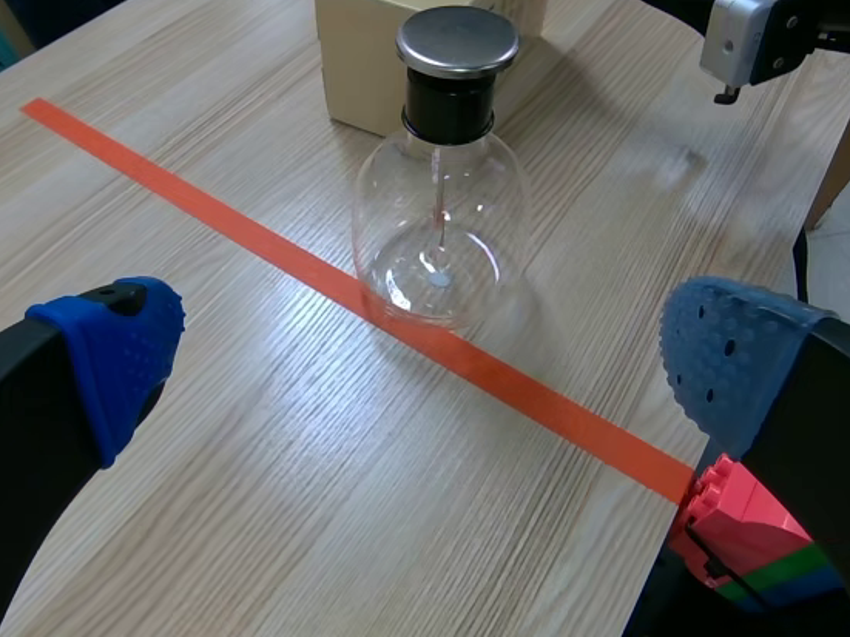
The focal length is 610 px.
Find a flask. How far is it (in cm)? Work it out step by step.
Location: (440, 204)
Opposite edges: (361, 167), (519, 167)
Apparent size = 519 − 361 = 158 px
Actual size ≈ 7.8 cm
Depth = focal length × actual size ÷ apparent size = 610 × 7.8 ÷ 158 = 30.1 cm
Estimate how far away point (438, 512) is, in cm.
27.7
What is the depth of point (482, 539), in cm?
26.9
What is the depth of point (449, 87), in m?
0.237
